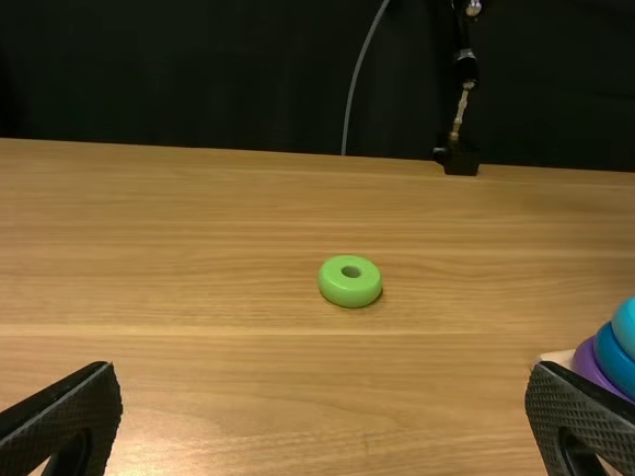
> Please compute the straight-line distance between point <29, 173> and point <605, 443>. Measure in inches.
Approximately 22.9 inches.
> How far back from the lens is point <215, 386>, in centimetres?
About 26.8 centimetres from the camera.
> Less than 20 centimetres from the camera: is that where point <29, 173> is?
no
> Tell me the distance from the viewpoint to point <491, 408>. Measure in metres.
Its depth is about 0.272 metres.
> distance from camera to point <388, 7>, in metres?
0.596 metres, roughly.
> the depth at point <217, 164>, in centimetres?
It's about 55.7 centimetres away.
